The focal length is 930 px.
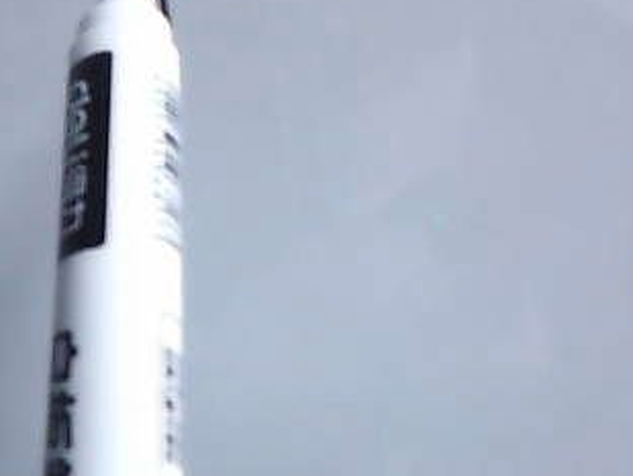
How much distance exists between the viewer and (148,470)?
0.084 meters

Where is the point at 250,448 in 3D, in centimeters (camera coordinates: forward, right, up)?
(29.1, -2.1, -6.7)

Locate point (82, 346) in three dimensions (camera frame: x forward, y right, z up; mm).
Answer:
(88, -23, -10)

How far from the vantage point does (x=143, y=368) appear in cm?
8.8

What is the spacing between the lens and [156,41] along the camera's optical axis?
0.362 feet

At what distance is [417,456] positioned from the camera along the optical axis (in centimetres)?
29.5

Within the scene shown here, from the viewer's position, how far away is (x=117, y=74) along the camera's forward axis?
0.344ft

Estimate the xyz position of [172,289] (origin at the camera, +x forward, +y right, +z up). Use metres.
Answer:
(0.097, -0.015, -0.005)

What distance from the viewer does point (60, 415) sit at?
86 mm

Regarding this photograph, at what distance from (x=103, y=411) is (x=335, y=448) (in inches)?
8.49

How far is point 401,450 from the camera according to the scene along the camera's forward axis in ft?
0.966

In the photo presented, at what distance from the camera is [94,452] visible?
8.3 cm

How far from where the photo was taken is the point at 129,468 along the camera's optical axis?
8.3 cm
